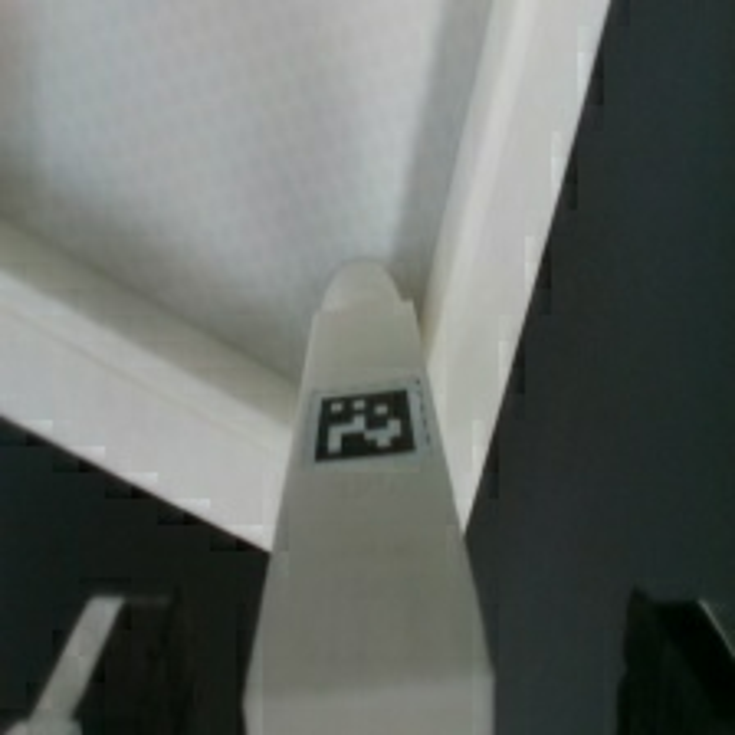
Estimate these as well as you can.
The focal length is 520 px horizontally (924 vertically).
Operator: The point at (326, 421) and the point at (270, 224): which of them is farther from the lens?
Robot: The point at (270, 224)
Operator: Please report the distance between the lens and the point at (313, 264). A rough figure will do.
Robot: Approx. 19 cm
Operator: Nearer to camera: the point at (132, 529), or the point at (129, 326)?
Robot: The point at (129, 326)
